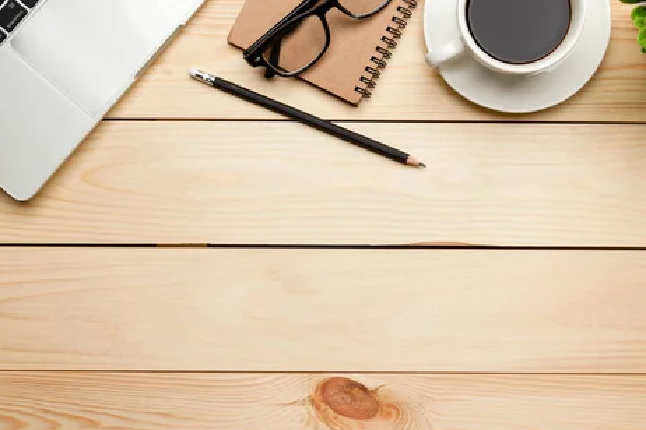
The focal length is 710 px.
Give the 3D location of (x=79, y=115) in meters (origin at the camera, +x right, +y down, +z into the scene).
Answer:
(-0.24, -0.10, 0.73)

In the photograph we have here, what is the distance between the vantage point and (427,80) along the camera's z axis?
0.73m

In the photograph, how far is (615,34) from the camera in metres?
0.72

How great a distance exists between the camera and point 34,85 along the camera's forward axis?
28.2 inches

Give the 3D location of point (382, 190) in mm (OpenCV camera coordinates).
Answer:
(61, -25, 732)

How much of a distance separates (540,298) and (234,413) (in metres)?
0.34

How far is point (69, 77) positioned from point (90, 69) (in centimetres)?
2

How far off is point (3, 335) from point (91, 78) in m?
0.28

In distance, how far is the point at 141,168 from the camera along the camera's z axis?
2.46ft

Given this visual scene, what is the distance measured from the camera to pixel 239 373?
74 centimetres

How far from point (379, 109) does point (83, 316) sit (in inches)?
14.7

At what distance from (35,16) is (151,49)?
112 millimetres

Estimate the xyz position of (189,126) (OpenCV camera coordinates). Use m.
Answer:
(-0.14, -0.09, 0.75)

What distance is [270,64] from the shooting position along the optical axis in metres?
0.72

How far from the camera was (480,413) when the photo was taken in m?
0.73

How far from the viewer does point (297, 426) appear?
2.43 ft

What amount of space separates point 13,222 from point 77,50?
0.19m

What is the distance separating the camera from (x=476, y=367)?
73 cm
